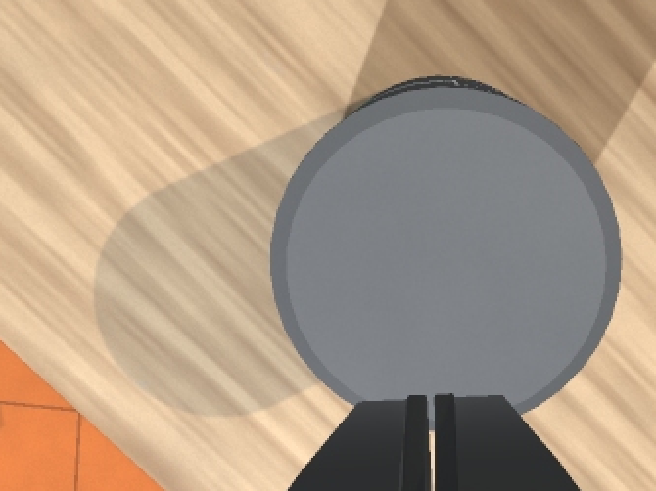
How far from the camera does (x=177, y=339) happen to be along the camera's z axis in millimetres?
335

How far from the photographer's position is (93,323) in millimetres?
337

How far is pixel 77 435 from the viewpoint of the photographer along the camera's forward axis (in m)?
0.35

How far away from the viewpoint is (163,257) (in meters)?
0.33

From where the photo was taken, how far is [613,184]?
0.31m

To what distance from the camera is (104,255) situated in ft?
1.09

